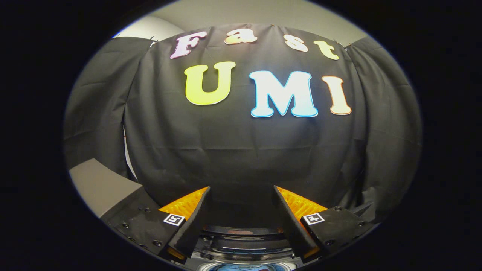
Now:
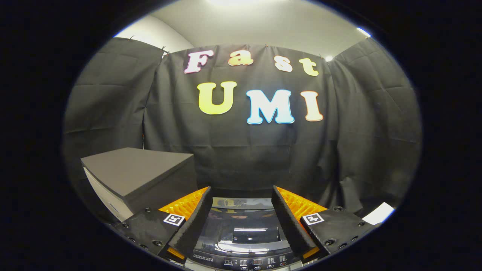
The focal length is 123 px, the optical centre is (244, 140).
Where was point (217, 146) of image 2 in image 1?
[211, 149]
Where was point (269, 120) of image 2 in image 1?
[282, 112]
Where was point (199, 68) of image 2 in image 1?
[188, 51]
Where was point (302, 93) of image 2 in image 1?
[324, 78]
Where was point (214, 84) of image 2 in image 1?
[205, 66]
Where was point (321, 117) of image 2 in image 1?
[349, 110]
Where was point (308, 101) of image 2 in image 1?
[332, 88]
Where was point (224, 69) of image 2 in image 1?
[219, 48]
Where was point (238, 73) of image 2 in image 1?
[238, 53]
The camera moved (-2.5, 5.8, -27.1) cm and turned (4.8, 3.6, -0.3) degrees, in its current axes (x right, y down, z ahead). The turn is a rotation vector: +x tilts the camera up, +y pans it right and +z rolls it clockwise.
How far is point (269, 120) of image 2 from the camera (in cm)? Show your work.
Match in image 1: (282, 112)
Lens distortion: too large to triangulate
Estimated depth ≈ 90.0 cm
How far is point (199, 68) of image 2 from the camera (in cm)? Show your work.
Match in image 1: (188, 51)
Lens distortion: too large to triangulate
Estimated depth ≈ 88.4 cm
